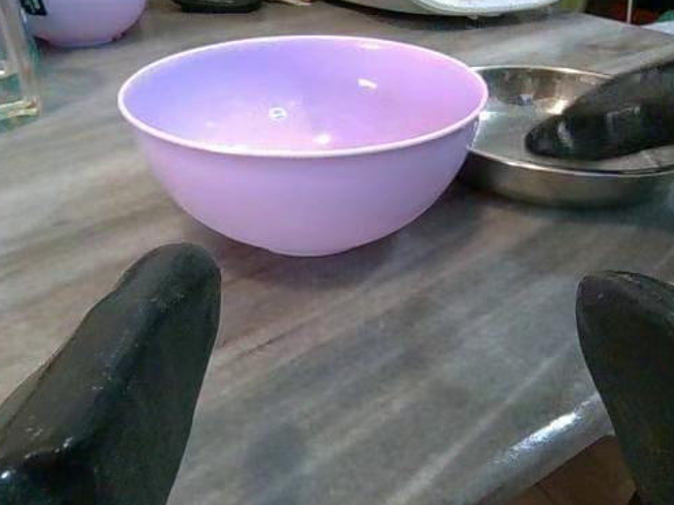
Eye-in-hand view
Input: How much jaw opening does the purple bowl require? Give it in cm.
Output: 11.5 centimeters
